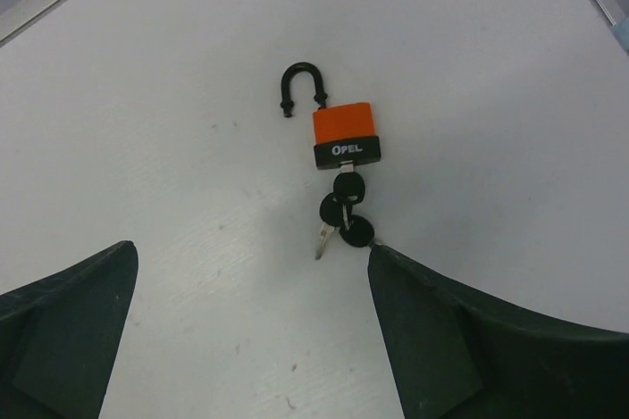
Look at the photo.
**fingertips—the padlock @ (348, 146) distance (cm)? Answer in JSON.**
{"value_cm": 14.7}

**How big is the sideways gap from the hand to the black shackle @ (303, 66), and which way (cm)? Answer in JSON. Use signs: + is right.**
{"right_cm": 3.6}

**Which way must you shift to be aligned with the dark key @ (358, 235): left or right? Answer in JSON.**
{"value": "right"}

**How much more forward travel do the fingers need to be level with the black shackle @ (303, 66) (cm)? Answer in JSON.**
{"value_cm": 18.6}

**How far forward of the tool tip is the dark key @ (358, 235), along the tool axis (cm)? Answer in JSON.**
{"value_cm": 8.3}

